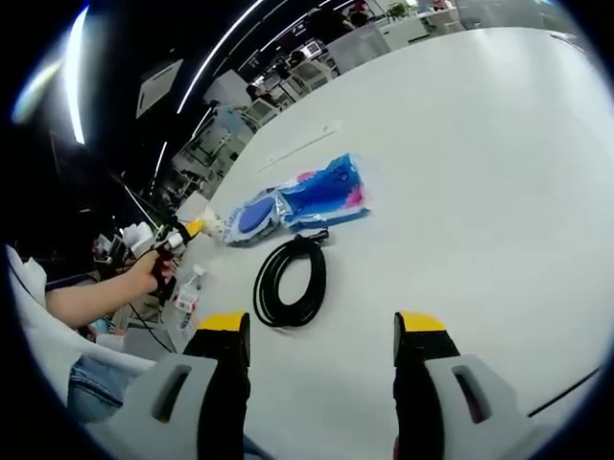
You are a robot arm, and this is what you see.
distance from the surface at (419, 73) to the surface at (211, 148):
537.1 centimeters.
the surface at (211, 148) depth estimate:
448.2 centimeters.
the surface at (419, 73) range from camera:
33.4 centimeters.
the surface at (279, 89) observed depth:
302.4 centimeters.
